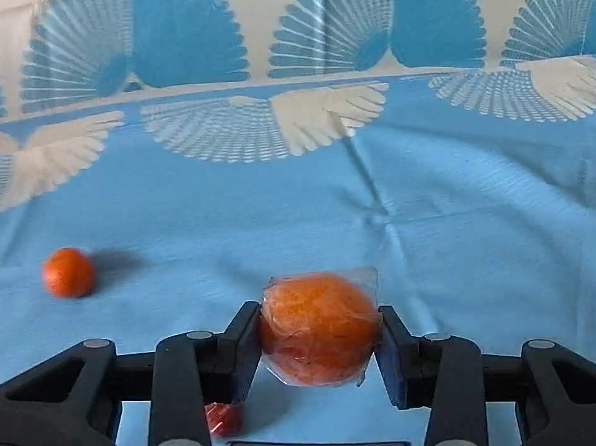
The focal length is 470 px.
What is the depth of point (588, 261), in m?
0.292
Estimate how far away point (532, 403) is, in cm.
7.5
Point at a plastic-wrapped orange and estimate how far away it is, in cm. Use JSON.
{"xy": [321, 326], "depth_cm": 12.3}
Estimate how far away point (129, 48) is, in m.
0.478
